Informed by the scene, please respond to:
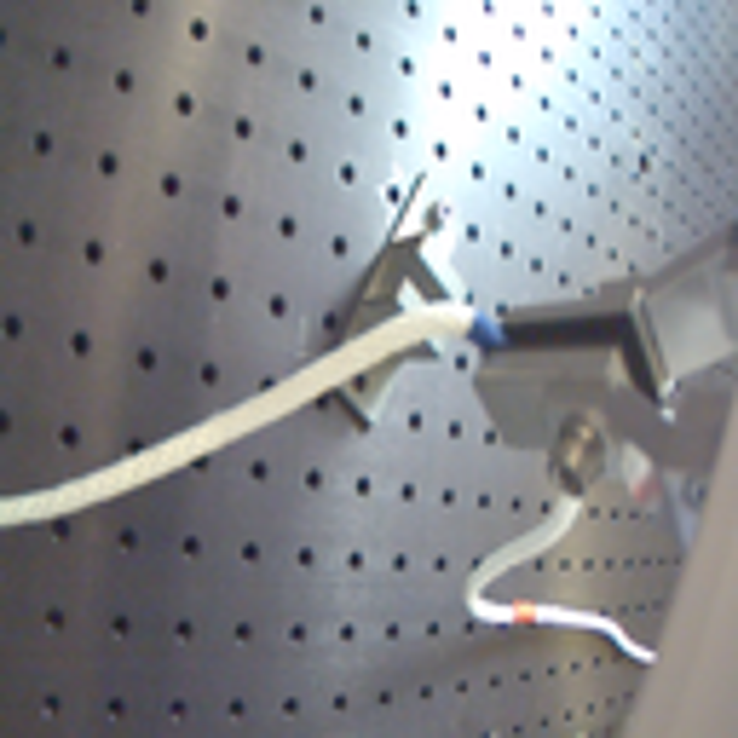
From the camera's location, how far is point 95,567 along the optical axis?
0.195 meters

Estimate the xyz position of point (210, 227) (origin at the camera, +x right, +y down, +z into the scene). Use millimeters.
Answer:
(-61, -41, 220)

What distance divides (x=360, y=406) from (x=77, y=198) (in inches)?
5.07

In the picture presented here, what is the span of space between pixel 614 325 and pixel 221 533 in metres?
0.160

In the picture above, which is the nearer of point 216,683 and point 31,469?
point 31,469

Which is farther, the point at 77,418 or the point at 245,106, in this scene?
the point at 245,106

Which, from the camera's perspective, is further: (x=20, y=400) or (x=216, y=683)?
(x=216, y=683)

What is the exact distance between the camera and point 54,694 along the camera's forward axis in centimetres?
18.6

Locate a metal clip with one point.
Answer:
(412, 296)

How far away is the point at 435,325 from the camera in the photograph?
13.6 centimetres

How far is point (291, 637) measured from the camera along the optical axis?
0.250 metres

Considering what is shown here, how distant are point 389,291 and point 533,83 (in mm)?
143

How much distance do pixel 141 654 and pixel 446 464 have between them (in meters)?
0.153

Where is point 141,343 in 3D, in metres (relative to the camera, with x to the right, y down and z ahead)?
(-0.083, -0.008, 0.205)

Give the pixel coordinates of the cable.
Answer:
[204, 446]

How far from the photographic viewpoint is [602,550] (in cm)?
36.2

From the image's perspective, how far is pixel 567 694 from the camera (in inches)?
13.60

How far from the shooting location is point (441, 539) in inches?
11.19

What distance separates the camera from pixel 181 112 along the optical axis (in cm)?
22.3
